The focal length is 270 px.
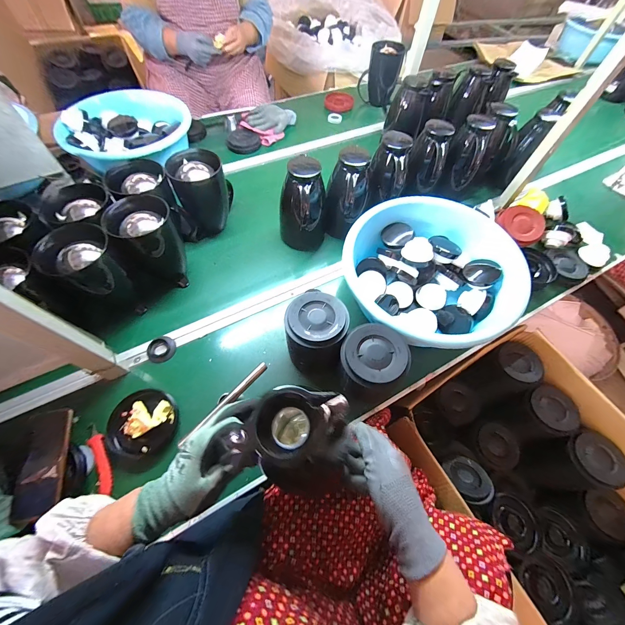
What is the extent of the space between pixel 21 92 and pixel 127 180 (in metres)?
0.80

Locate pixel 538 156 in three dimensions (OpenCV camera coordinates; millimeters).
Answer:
(595, -411, 721)

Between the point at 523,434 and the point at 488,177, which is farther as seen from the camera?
the point at 488,177

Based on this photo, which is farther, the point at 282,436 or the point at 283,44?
the point at 283,44

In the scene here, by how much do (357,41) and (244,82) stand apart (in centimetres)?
61.5

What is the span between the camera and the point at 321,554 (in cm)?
38.4

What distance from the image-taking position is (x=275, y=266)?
2.438ft

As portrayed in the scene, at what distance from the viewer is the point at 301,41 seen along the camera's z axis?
3.616 feet

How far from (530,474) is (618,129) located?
1498mm

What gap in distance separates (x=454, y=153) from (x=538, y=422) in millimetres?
747

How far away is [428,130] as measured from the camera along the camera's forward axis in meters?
0.72

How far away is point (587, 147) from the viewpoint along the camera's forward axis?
122.8 centimetres

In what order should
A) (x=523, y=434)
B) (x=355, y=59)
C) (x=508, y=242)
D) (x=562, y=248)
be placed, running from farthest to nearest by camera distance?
1. (x=355, y=59)
2. (x=562, y=248)
3. (x=523, y=434)
4. (x=508, y=242)

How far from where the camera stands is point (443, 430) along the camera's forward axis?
731 mm

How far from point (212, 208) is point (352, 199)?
1.176 feet

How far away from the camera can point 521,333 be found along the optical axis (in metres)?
0.71

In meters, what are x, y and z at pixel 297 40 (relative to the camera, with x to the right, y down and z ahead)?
(-0.062, -1.100, 1.107)

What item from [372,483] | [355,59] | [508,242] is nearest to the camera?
[372,483]

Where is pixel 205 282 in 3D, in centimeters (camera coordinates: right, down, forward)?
(-27.0, -7.7, 69.4)

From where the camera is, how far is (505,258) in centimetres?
61.7

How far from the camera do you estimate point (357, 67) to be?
1103mm

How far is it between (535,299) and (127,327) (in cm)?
100.0
